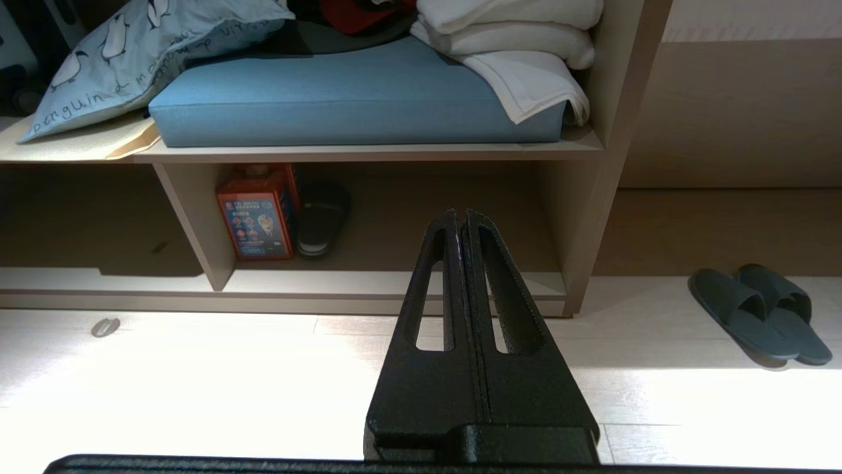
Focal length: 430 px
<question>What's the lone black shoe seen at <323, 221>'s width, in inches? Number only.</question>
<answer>4.5</answer>
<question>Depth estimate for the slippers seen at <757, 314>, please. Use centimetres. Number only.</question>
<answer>93.3</answer>
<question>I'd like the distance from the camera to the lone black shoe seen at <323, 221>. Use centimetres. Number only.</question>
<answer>106.5</answer>
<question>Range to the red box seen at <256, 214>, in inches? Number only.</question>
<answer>38.3</answer>
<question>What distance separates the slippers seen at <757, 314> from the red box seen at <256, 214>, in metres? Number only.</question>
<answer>1.134</answer>
